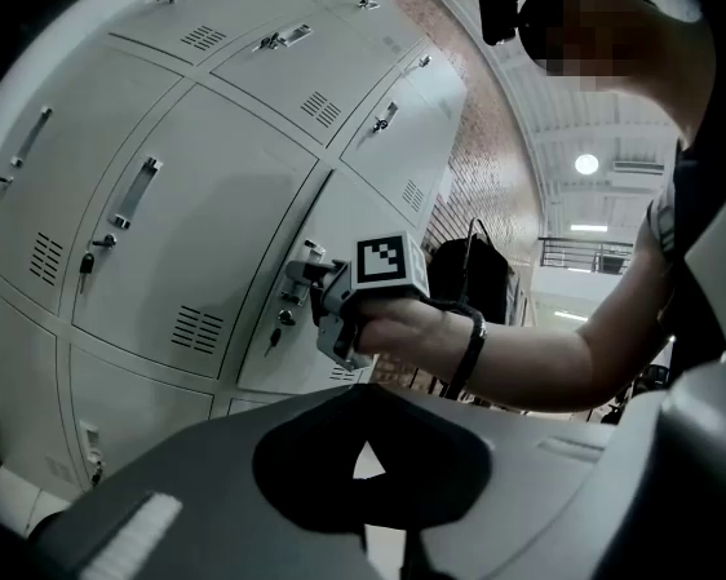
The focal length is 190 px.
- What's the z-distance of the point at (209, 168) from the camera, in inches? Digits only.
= 8.8
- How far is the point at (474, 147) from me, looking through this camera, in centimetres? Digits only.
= 152.2
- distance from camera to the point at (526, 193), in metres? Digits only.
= 2.699
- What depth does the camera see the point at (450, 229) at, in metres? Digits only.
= 1.353
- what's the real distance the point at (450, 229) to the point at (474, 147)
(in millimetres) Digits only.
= 1077
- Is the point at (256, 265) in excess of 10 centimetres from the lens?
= Yes.
